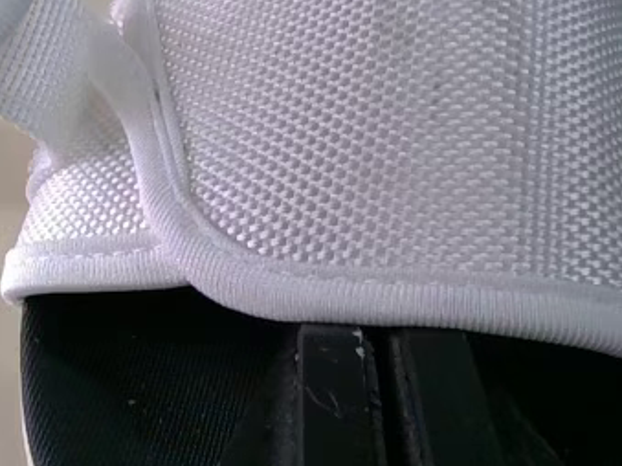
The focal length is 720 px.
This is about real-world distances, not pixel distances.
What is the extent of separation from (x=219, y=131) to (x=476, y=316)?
0.136 ft

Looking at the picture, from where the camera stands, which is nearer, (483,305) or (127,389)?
(483,305)

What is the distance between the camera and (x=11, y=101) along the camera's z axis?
90 mm

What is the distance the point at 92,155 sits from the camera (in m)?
0.106

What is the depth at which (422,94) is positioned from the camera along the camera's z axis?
0.092m

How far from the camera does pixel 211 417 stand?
0.103 metres

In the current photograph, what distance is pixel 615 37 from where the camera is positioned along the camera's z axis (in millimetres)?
105

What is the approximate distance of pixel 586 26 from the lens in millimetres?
102

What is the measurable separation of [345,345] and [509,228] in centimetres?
2.6

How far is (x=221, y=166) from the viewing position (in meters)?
0.093

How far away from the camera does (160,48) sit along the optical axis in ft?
0.349

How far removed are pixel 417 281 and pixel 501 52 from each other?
3.6 cm

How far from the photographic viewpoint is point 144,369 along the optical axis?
108 mm

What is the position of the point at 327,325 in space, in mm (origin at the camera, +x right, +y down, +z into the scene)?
(2, 10, 77)

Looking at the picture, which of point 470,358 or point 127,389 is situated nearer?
point 470,358

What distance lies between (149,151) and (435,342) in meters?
0.047

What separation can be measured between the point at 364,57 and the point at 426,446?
5.3 cm

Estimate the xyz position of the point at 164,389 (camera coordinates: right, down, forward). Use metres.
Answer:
(-0.022, 0.023, 0.106)

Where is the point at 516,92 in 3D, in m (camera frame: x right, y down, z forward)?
(0.026, -0.018, 0.093)

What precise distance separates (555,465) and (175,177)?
57 millimetres
